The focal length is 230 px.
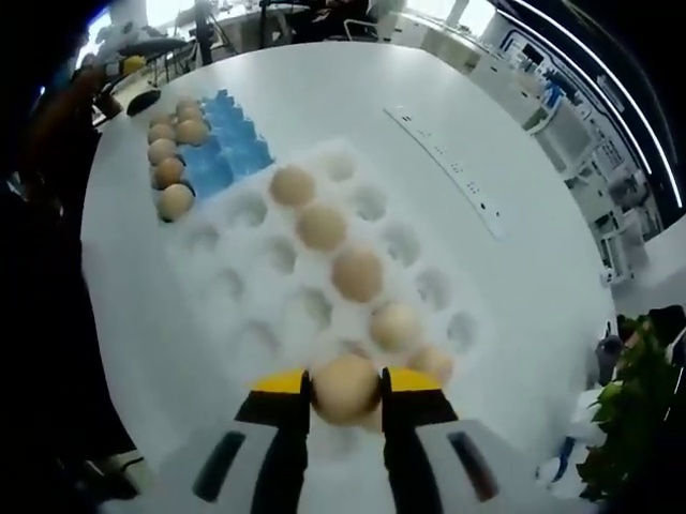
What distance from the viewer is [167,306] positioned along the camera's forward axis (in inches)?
6.91

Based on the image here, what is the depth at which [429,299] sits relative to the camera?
7.77 inches

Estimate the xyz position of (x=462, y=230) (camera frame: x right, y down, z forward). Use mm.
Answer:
(154, -44, 269)

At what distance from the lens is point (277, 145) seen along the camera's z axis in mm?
260

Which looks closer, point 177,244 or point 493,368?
point 177,244

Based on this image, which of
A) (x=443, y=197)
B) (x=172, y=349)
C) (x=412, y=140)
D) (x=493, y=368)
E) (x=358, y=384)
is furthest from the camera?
(x=412, y=140)

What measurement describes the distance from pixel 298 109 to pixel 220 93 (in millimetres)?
147

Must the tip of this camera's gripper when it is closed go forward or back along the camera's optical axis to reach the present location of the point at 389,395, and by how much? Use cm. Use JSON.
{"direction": "back", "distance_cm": 4.8}

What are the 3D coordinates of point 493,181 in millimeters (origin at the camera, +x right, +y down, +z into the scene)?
(266, -149, 326)

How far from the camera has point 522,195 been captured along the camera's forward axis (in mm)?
339

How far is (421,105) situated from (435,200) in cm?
26.5

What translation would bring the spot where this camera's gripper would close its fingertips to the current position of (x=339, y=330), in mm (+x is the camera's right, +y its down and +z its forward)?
(-17, -3, 45)

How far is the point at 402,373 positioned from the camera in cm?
9.9

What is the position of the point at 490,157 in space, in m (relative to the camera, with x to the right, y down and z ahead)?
(0.292, -0.215, 0.352)

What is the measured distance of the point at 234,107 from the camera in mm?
230

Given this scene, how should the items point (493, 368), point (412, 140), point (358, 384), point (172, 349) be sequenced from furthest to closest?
1. point (412, 140)
2. point (493, 368)
3. point (172, 349)
4. point (358, 384)

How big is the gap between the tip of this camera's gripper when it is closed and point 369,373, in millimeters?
26

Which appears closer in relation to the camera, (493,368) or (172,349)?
(172,349)

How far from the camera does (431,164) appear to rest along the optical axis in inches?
11.80

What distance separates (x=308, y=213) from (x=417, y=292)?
0.12 meters

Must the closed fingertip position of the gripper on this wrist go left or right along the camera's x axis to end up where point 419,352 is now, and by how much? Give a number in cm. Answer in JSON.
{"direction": "right", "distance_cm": 4.7}

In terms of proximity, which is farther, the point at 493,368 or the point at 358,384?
the point at 493,368

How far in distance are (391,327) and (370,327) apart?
19 millimetres

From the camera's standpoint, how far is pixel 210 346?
0.496ft

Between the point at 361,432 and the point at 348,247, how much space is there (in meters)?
0.17

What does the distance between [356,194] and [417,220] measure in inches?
2.65

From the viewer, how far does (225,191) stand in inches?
7.52
